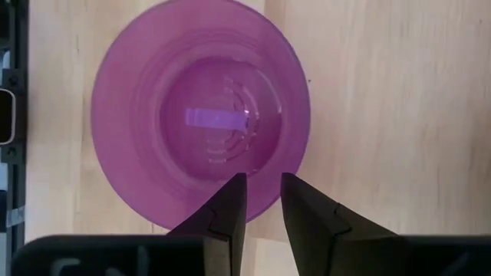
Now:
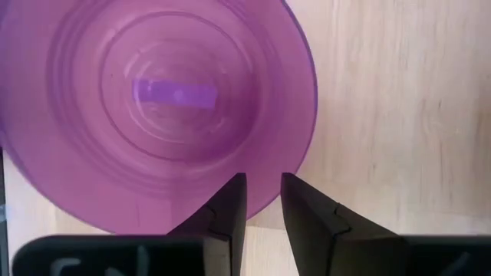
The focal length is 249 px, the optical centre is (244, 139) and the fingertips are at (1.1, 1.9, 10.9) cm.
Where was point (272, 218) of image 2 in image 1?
[281, 231]
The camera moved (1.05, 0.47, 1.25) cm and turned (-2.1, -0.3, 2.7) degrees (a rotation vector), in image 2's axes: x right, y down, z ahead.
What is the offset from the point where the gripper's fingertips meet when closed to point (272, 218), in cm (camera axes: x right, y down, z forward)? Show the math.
In image 1: (281, 231)
Lens distortion: small
Without the rotation = (281, 231) rotated by (2.1, 0.3, -2.7) degrees = (286, 219)
Disparity in x = 286 - 272 = 14 px
Pixels from centre = 286 - 244 = 42 px
Depth = (focal length * move right - pixels from centre * move ahead) / disparity = (249 * 1.05 - 42 * 1.25) / 14 = (261.45 - 52.5) / 14 = 208.95 / 14 = 14.9 cm
Right of the camera = (x - centre x) * depth / focal length = (272 - 244) * 14.9 / 249 = 1.7 cm
Down from the camera = (y - centre y) * depth / focal length = (218 - 139) * 14.9 / 249 = 4.7 cm
Offset = (right, down, depth) - fingertips = (1.7, 4.7, 14.9) - (1.1, 1.9, 10.9) = (0.6, 2.8, 4.0) cm
Is that point where the fingertips would close? no
